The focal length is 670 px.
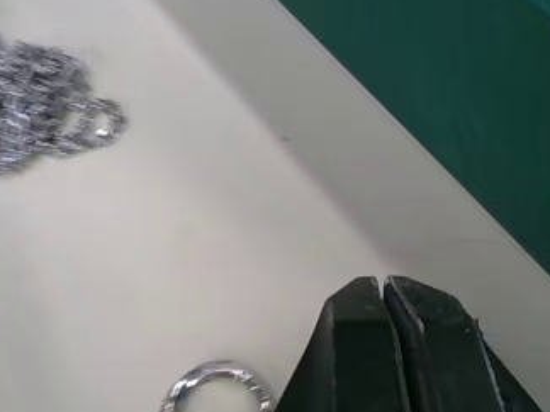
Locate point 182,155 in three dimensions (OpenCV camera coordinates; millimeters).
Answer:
(-20, -11, 147)

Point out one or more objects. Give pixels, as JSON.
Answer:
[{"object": "chains", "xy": [5, 109]}]

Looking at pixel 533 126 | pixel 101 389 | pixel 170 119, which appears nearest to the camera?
pixel 533 126

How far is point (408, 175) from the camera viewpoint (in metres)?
0.139

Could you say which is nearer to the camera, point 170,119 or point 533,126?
point 533,126

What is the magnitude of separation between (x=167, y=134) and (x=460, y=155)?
2.49 inches

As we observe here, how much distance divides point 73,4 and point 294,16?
0.054 m

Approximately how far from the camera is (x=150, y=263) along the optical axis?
137mm

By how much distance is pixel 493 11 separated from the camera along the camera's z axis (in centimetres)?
9.5

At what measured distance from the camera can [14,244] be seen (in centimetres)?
14.2

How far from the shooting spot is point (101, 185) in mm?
145

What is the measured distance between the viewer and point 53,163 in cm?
14.8

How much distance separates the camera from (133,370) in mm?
128

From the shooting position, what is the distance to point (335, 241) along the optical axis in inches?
5.32

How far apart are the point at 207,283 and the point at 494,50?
2.74 inches

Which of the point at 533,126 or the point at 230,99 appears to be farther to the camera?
the point at 230,99

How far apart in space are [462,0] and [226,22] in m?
0.073

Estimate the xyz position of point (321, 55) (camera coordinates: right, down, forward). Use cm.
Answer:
(1.1, -3.4, 15.4)
